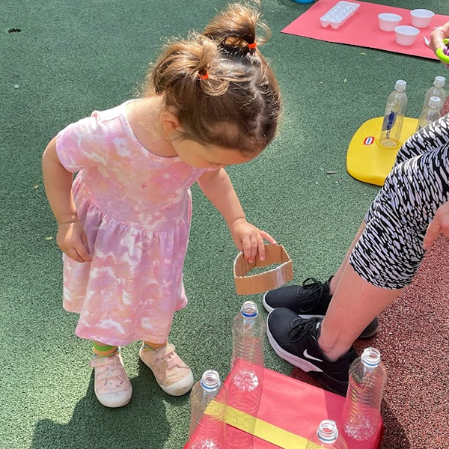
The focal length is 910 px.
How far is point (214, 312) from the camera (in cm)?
199.3
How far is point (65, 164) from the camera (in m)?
1.543
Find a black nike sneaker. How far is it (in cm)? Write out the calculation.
Pixel: (308, 301)
Edge pixels: (266, 292), (377, 322)
Apparent size = sqrt((377 - 266)^2 + (322 - 292)^2) = 115 px
True size ≈ 24.9 cm
Distance = focal length * true size / apparent size = 910 * 24.9 / 115 = 197.0 cm
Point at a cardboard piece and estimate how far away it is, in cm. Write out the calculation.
Pixel: (264, 277)
Edge pixels: (235, 282), (291, 260)
Apparent size = sqrt((291 - 235)^2 + (282 - 260)^2) = 60 px
True size ≈ 11.0 cm
Distance = focal length * true size / apparent size = 910 * 11.0 / 60 = 166.8 cm
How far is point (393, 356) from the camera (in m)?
1.903
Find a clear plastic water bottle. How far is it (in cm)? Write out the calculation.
Pixel: (364, 396)
Edge pixels: (358, 439), (371, 348)
Apparent size = sqrt((371 - 358)^2 + (439 - 348)^2) = 92 px
True size ≈ 17.2 cm
Distance = focal length * true size / apparent size = 910 * 17.2 / 92 = 170.1 cm
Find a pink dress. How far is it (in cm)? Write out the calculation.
Pixel: (126, 231)
Edge pixels: (114, 108), (135, 339)
Apparent size = sqrt((135 - 114)^2 + (339 - 108)^2) = 232 px
True size ≈ 42.1 cm
Distance = focal length * true size / apparent size = 910 * 42.1 / 232 = 165.1 cm
